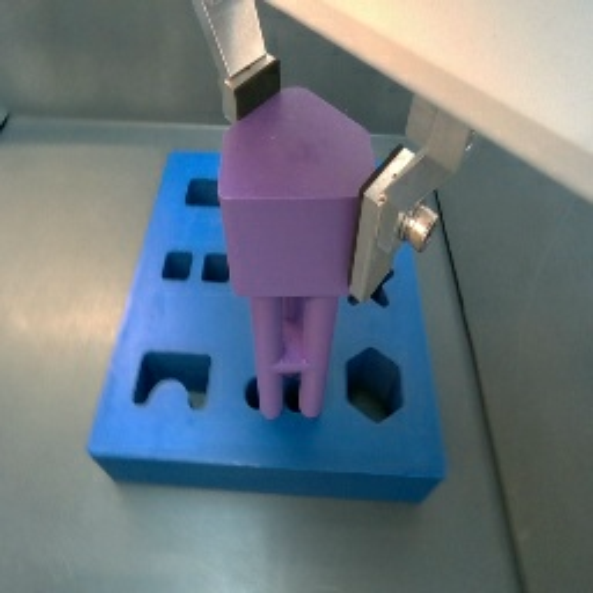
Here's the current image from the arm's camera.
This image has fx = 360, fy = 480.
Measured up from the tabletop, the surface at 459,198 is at 29 mm.
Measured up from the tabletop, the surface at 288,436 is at 49 mm.
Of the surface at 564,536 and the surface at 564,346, the surface at 564,346 is higher.
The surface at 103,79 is 39 mm above the tabletop.
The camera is 277 mm above the tabletop.
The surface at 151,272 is 50 mm above the tabletop.
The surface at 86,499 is 0 mm above the tabletop.
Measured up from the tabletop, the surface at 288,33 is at 86 mm.
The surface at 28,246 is 0 mm above the tabletop.
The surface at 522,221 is 79 mm above the tabletop.
